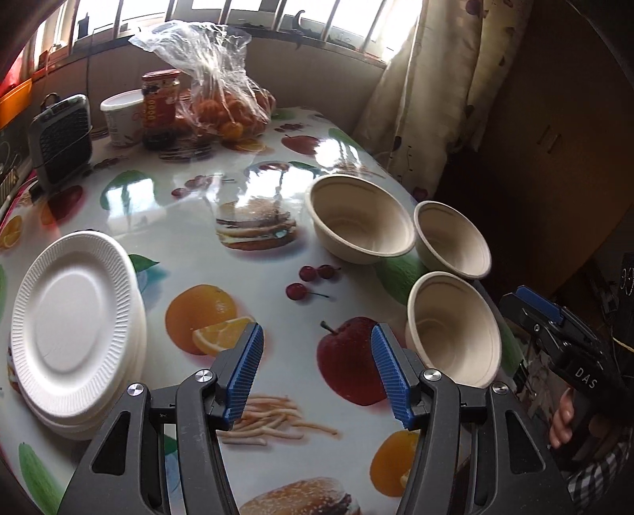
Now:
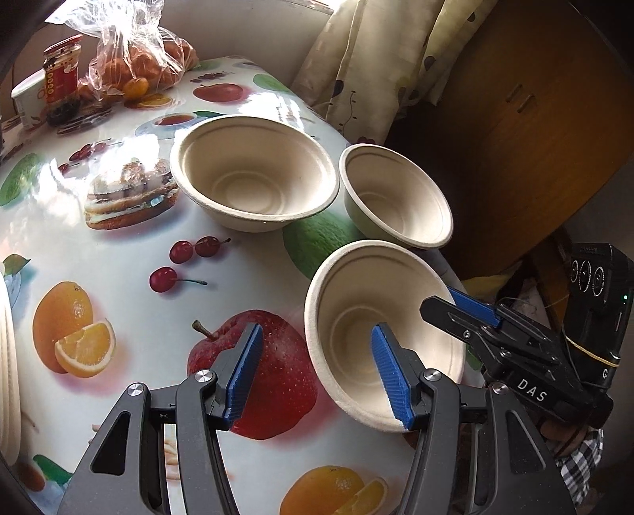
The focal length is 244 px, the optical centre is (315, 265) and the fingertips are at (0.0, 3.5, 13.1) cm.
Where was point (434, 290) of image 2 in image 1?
[483, 310]
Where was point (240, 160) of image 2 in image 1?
[345, 210]
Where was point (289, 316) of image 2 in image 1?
[384, 322]
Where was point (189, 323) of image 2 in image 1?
[318, 322]
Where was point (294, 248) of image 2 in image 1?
[383, 277]
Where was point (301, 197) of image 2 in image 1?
[388, 241]
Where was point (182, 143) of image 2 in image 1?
[310, 194]
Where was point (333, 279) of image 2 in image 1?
[418, 297]
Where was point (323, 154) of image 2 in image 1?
[403, 210]
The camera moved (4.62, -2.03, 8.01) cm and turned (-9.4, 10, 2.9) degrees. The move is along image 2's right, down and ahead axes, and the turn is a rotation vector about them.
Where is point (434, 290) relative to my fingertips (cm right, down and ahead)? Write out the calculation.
In image 1: (483, 310)
Lens distortion: too large to triangulate
Depth by eye: about 16.9 cm
Right of the camera: about 9.1 cm
Down from the camera: about 1.9 cm
From the fingertips = (right, down, depth) - fingertips = (9.1, 1.9, 16.9) - (0.0, 3.5, 13.1) = (9.1, -1.6, 3.8) cm
If I closed now, would that point be between the fingertips? no
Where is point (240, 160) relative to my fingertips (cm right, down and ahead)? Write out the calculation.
In image 1: (345, 210)
Lens distortion: too large to triangulate
Depth by eye: about 20.3 cm
Right of the camera: about -6.9 cm
Down from the camera: about -9.7 cm
From the fingertips = (right, down, depth) - fingertips = (-6.9, -9.7, 20.3) - (0.0, 3.5, 13.1) = (-6.9, -13.2, 7.2) cm
If I closed now, would that point be between the fingertips? no
